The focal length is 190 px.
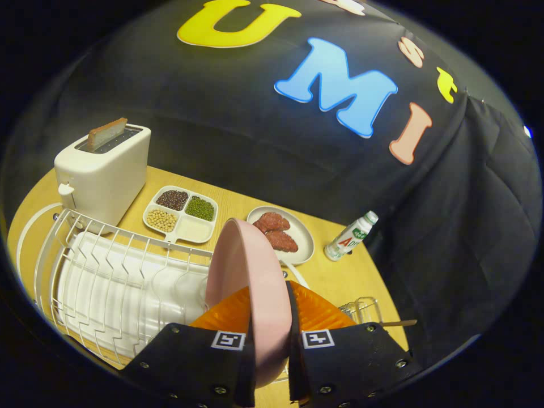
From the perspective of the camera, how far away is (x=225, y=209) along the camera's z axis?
50.9cm

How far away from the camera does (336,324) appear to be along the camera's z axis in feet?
0.237

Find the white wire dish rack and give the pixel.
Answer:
(115,277)

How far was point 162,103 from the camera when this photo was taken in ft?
1.219

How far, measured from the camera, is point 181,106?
0.397 metres

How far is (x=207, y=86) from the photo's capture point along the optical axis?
0.379 meters

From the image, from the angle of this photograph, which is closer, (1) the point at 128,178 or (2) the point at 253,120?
(1) the point at 128,178

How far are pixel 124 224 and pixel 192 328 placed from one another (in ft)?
1.196

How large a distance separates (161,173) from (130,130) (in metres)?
0.223

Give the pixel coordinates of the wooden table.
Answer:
[348, 277]

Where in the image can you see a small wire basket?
(362, 309)

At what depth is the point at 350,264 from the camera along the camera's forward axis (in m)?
0.549

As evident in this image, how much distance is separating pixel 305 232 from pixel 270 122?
383mm

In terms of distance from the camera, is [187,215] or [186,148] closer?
[187,215]

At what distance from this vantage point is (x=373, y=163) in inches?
24.01

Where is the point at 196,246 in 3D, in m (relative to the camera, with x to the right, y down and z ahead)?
(-0.156, 0.100, 0.352)

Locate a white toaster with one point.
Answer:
(101, 169)

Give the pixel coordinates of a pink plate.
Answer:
(246, 272)

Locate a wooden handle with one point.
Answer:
[399,323]

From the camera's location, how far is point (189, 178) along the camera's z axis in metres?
0.545

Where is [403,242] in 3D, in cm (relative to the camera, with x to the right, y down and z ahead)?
(65.8, 21.2, 74.4)

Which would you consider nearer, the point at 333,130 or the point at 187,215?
the point at 187,215

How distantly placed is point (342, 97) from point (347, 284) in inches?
25.28
